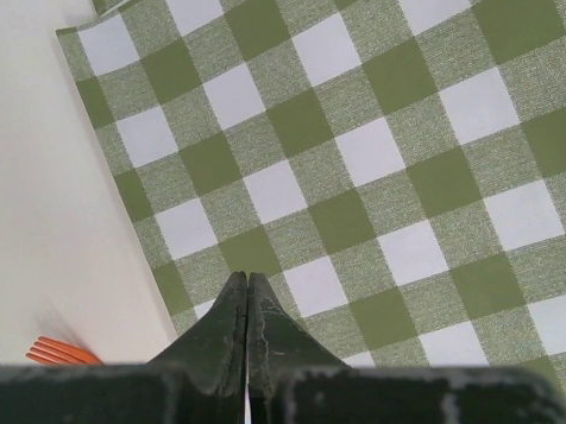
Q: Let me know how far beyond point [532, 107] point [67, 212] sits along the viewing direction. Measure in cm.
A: 5.8
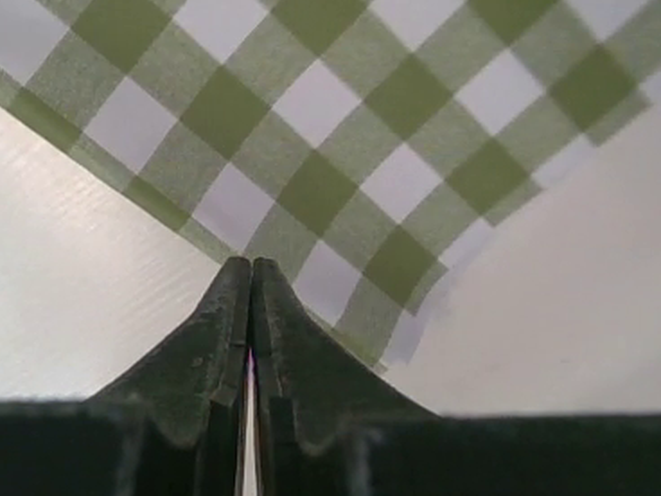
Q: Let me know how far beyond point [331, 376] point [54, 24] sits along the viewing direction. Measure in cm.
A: 14.8
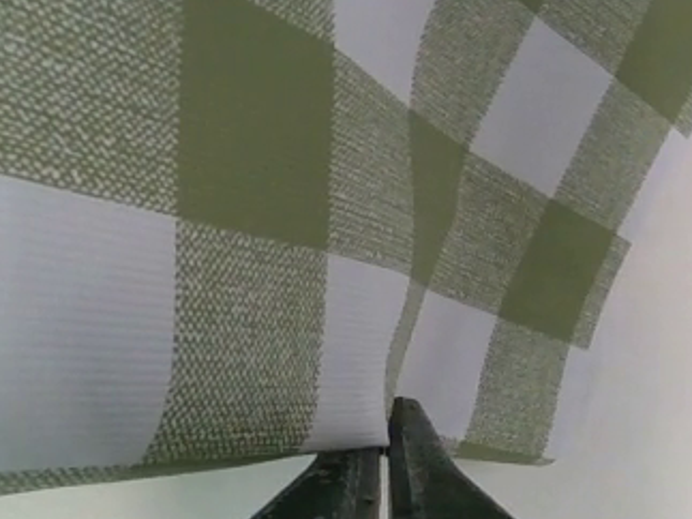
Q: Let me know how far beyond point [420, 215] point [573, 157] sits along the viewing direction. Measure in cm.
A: 2.4
